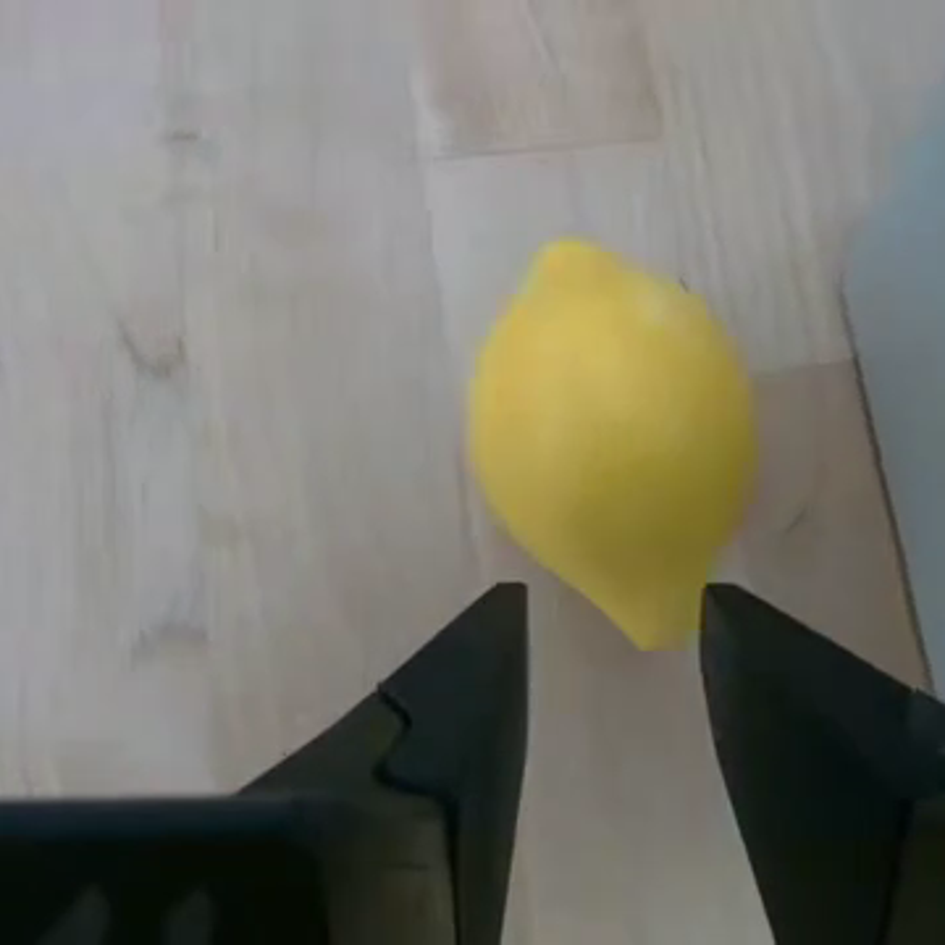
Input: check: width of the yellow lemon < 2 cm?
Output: no
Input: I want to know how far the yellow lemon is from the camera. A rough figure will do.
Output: 11 cm
